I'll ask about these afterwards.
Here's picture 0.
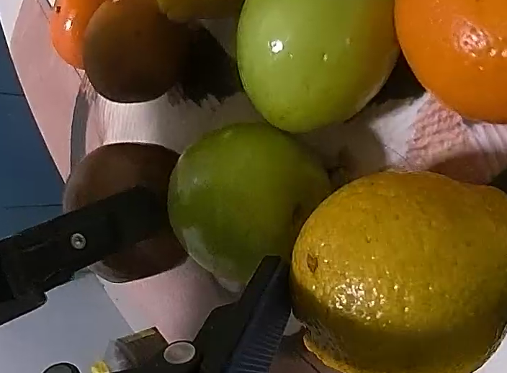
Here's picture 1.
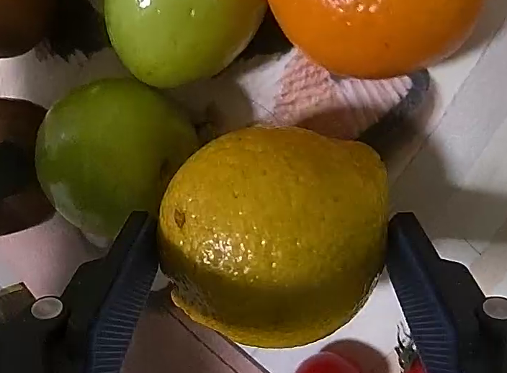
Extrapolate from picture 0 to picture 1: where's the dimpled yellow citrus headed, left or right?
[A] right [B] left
[B]
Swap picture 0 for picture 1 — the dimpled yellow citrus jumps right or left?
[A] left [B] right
[A]
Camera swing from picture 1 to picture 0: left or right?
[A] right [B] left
[B]
